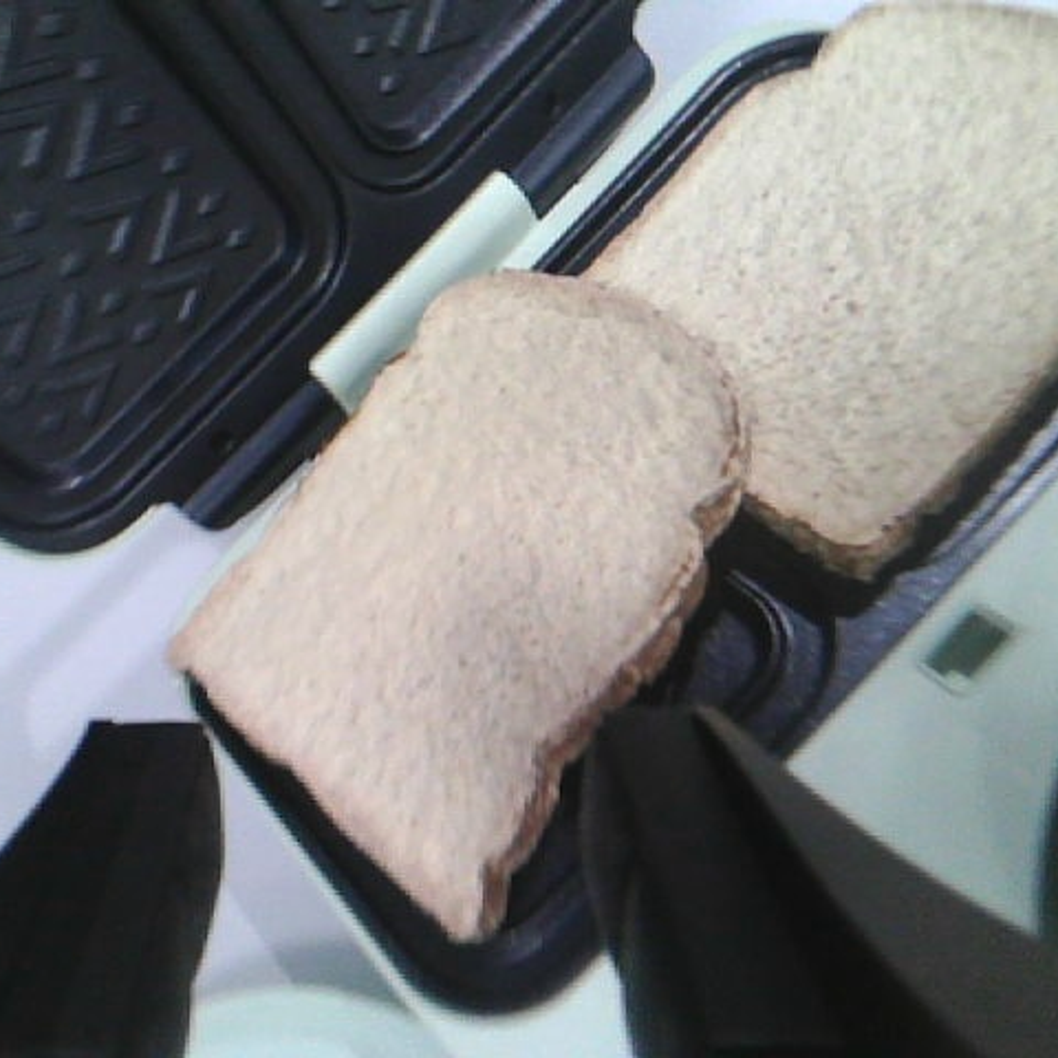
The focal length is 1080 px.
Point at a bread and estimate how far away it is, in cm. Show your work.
Position in the image: (479, 571)
Endpoints: (320, 801), (682, 332)
Span in the image = sqrt((682 - 320)^2 + (801 - 332)^2) = 592 px
Actual span: about 13.2 cm
Distance = focal length * actual span / span in the image = 1080 * 13.2 / 592 = 24.1 cm
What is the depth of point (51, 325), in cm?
25.8
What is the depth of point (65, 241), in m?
0.25
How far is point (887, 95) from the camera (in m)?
0.27
